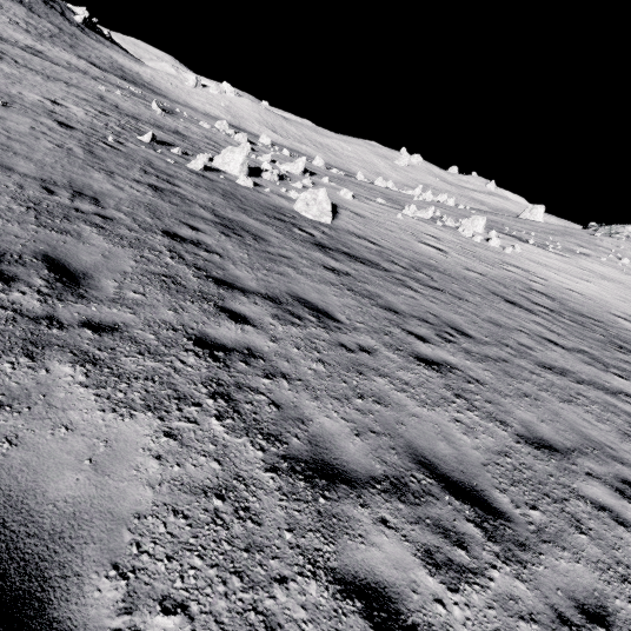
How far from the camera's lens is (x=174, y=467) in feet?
10.4

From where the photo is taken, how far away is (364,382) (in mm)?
5614

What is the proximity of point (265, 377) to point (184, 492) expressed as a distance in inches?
76.1

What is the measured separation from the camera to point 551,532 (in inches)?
167

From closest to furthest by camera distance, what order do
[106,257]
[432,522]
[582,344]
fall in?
[432,522]
[106,257]
[582,344]

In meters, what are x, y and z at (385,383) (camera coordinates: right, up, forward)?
(1.08, -1.04, 5.83)

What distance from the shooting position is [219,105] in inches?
3012

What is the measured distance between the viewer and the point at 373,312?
8.43m

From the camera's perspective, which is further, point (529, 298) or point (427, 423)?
point (529, 298)

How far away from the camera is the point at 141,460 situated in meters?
3.10

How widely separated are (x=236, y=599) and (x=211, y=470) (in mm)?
1025

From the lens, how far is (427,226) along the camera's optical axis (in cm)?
2487

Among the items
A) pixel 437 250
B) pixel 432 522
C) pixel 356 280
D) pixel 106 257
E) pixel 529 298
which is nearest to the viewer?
pixel 432 522

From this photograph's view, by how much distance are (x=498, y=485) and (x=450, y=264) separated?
1371cm

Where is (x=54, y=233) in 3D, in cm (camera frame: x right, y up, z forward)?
(-424, 133, 607)

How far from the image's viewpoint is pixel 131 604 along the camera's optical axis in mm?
2249

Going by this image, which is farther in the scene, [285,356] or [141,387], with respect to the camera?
[285,356]

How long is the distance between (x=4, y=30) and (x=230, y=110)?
134ft

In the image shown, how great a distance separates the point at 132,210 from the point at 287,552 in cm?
803

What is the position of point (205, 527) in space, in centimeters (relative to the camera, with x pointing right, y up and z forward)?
(-82, -159, 282)

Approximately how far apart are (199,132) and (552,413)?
3165 cm

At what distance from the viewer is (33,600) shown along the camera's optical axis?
6.87 feet

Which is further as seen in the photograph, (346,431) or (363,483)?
(346,431)
